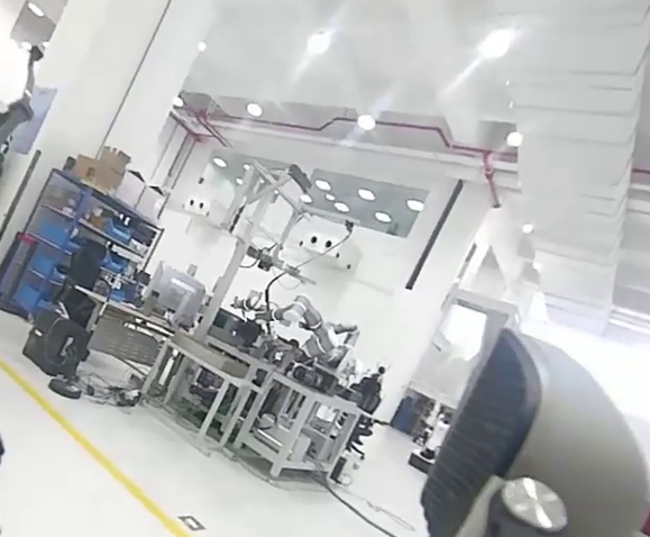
the surface at x=304, y=118 ↔ the surface at x=46, y=340 distance ... 9.7 m
the surface at x=304, y=118 depth from viewpoint ... 12.4 m
depth reading for the surface at x=144, y=23 ... 6.1 m
